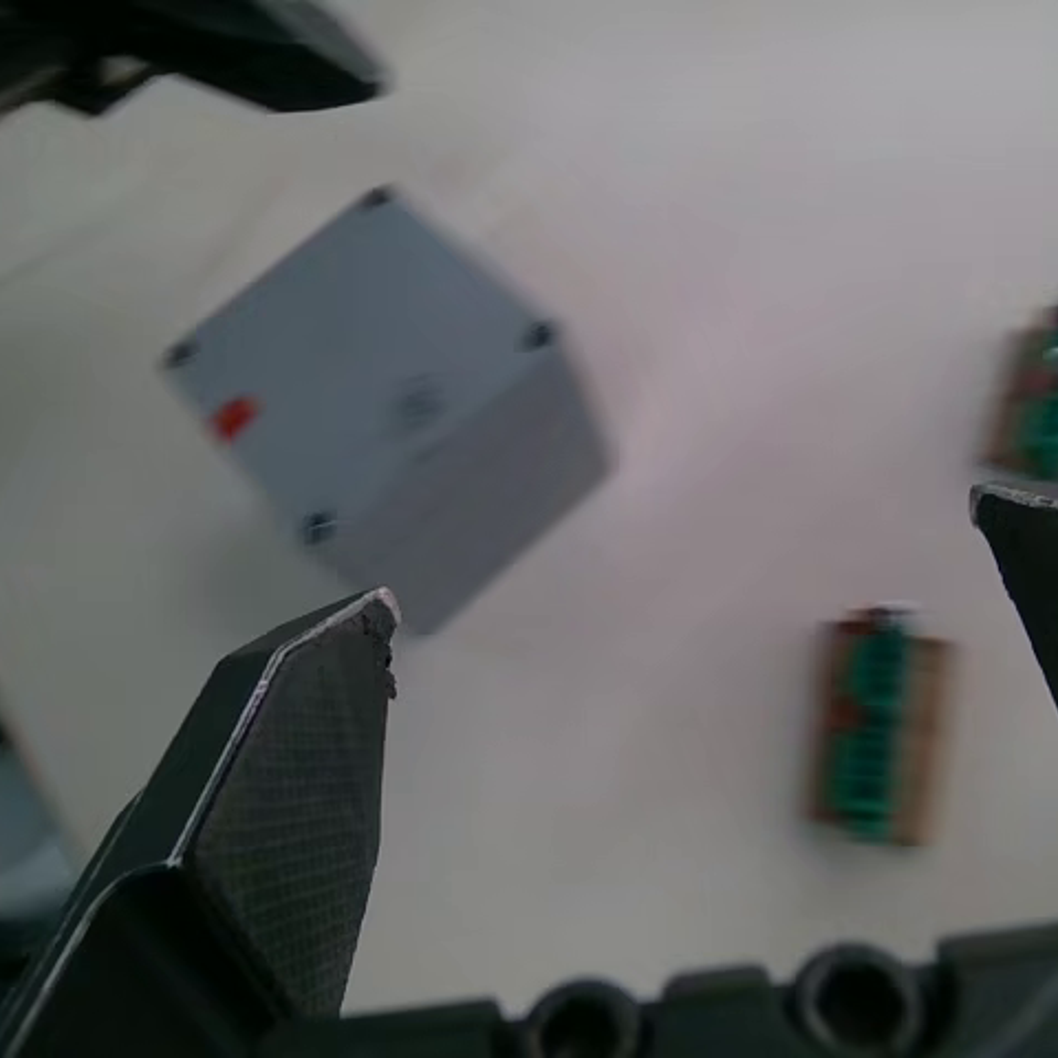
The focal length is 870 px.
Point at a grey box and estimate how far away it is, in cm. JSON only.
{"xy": [389, 400], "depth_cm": 17.4}
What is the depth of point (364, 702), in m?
0.090
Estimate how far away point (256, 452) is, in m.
0.173
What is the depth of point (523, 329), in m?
0.178
